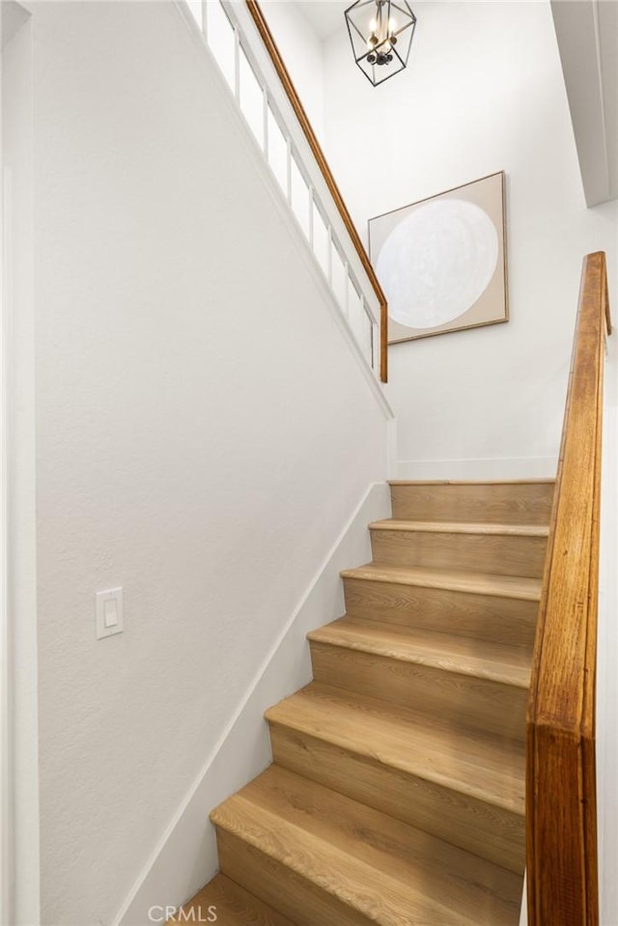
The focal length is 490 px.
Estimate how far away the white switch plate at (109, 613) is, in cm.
123.1
